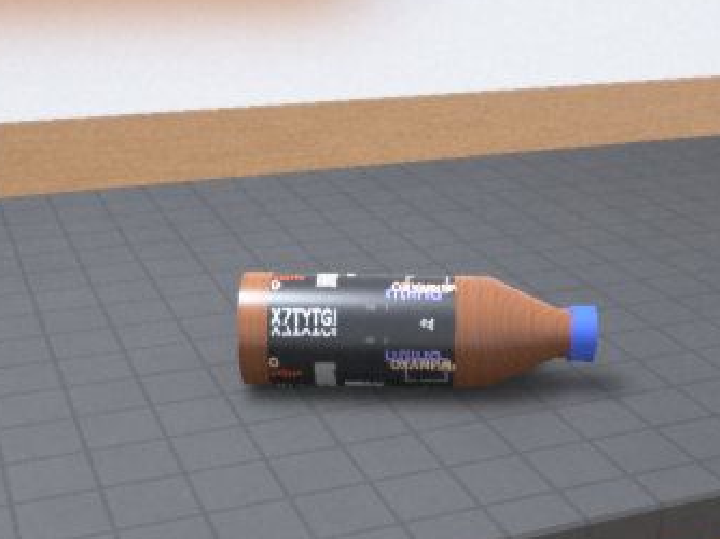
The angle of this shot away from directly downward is 71 degrees.
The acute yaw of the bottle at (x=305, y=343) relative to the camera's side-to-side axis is 3 degrees.
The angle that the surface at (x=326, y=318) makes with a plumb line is 34 degrees.
